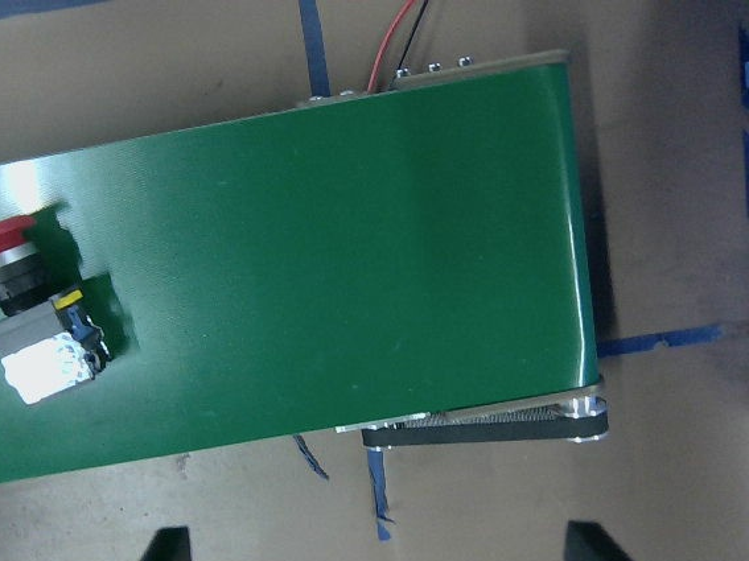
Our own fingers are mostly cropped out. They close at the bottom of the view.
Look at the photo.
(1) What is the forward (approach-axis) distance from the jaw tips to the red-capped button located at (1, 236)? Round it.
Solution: It's 12 cm.
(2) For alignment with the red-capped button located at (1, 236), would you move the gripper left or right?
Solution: Left!
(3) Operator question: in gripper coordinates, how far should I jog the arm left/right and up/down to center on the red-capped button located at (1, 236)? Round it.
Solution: Move 16 cm to the left and 8 cm up.
